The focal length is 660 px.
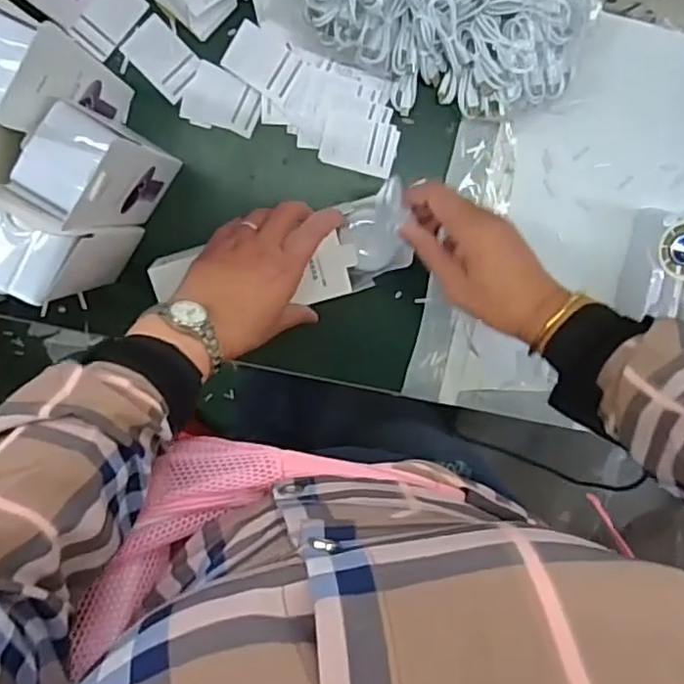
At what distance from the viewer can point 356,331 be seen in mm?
679

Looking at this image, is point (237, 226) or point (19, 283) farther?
point (237, 226)

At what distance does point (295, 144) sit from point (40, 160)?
0.787 feet

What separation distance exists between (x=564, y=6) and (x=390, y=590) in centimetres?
52.5

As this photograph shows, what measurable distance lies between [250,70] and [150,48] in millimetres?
91

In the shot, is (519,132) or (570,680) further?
(519,132)

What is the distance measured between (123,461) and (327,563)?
0.20m

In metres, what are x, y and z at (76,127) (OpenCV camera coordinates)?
(-0.172, -0.140, 0.430)

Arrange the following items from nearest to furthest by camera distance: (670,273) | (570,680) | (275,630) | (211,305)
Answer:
(570,680), (275,630), (211,305), (670,273)

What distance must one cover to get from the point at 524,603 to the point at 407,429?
1.584 ft

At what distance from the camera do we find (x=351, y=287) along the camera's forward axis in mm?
585

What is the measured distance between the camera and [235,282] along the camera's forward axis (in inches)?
19.58

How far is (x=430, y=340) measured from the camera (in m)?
0.66

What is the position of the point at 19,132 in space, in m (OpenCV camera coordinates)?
(-0.207, -0.136, 0.427)

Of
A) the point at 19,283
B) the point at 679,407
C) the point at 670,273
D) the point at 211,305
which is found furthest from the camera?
the point at 670,273

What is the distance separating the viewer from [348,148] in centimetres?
60.9

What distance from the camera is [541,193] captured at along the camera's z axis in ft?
2.09

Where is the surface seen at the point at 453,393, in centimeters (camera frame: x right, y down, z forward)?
(11.4, 5.1, 66.7)

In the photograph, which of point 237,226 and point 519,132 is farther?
point 519,132

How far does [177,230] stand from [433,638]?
506 mm

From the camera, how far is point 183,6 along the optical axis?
0.55m

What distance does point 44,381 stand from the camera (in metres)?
0.39

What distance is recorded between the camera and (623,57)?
0.60m
